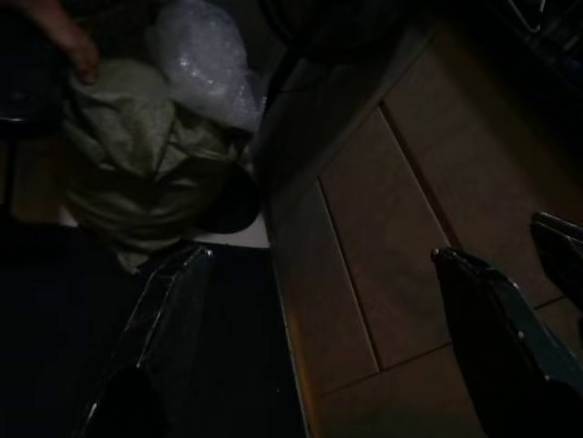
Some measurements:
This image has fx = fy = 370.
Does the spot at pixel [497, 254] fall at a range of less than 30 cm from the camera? no
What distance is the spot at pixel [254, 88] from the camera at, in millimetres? about 876 mm
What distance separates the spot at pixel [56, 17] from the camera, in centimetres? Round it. about 66 cm
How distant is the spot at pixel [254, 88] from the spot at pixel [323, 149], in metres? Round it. about 0.22 m
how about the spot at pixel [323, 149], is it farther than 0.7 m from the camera yes
